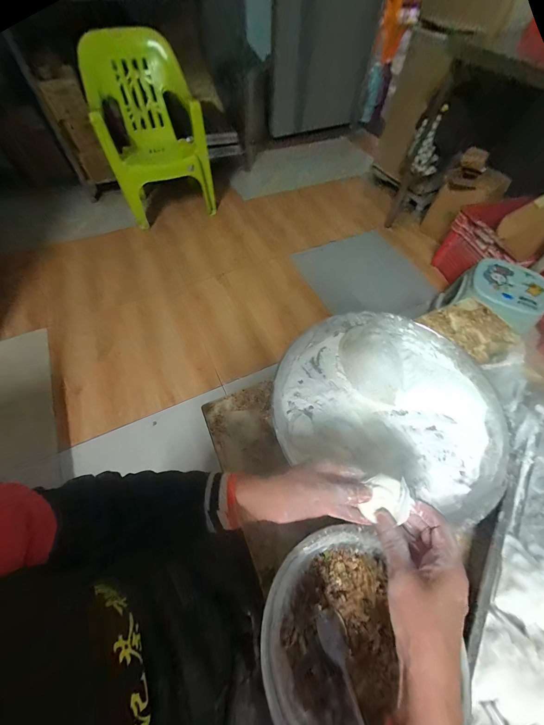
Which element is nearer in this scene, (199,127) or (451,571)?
(451,571)

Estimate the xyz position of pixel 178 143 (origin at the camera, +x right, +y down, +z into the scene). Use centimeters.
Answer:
(-51.3, -120.6, 145.0)

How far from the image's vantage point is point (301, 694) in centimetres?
30.2

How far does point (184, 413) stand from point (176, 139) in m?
1.522

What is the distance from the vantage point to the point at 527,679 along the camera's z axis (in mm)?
306

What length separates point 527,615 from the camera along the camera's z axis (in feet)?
1.137

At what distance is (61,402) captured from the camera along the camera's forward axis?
116.3 cm

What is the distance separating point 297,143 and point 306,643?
286.5cm

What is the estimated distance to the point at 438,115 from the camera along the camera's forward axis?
1150 mm

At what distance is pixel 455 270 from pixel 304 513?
57.83 inches

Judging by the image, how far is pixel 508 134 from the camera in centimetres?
124.2

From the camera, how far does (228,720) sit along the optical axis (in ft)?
1.063

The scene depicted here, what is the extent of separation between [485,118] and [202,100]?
1.536 m

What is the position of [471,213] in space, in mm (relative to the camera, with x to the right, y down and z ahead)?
(889, -664, 1175)

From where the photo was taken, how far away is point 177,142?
1.456 meters

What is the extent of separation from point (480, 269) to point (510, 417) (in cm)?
80.8

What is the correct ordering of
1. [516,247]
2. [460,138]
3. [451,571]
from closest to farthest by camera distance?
1. [451,571]
2. [516,247]
3. [460,138]

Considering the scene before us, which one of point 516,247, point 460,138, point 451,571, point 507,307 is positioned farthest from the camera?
point 460,138

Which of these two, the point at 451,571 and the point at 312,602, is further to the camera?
the point at 312,602

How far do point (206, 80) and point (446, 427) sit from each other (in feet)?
6.730

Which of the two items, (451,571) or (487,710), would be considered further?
(487,710)

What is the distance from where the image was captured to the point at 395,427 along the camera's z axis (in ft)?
1.578

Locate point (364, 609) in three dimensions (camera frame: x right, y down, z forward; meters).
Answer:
(0.120, 0.320, 0.342)
